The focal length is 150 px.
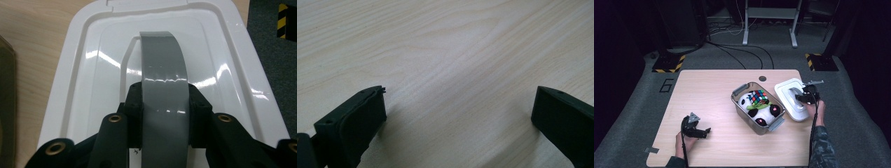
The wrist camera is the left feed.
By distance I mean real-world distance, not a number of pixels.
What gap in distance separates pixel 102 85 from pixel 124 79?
0.026 meters

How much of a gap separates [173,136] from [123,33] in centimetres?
16.3

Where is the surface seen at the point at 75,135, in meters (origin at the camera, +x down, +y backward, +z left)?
(0.052, -0.153, 0.074)

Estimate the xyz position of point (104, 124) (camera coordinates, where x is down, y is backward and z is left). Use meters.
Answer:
(0.018, -0.066, 0.019)

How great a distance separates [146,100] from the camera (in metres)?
0.083

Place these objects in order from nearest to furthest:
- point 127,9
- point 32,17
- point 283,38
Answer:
point 127,9, point 32,17, point 283,38

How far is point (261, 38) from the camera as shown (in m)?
1.018

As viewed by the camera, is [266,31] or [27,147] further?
[266,31]

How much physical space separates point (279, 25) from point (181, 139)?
1406 mm

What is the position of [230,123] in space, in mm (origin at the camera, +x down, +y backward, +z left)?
(18, -67, -36)

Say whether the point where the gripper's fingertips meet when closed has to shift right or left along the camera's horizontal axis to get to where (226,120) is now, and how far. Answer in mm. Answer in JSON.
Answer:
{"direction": "right", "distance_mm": 27}

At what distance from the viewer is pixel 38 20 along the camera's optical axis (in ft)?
0.818

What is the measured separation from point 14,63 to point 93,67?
0.391ft

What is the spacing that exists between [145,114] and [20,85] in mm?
206

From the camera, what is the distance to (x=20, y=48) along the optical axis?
0.740ft

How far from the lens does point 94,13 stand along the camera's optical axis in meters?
0.215

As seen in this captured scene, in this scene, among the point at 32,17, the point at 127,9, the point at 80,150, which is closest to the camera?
the point at 80,150

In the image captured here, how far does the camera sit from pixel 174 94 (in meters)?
0.084

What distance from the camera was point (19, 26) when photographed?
244 millimetres

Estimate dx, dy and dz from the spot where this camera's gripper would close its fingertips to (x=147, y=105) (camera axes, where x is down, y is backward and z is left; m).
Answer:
(0.005, 0.030, 0.009)

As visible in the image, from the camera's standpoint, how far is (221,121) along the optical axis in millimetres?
69

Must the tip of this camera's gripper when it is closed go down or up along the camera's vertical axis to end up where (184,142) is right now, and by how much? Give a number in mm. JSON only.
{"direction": "down", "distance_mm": 24}

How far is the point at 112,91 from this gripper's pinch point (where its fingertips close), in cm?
7.8

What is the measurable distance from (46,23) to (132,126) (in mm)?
259

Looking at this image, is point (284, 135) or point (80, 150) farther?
point (284, 135)

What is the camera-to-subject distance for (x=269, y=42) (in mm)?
1004

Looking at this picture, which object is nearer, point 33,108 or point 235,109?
point 235,109
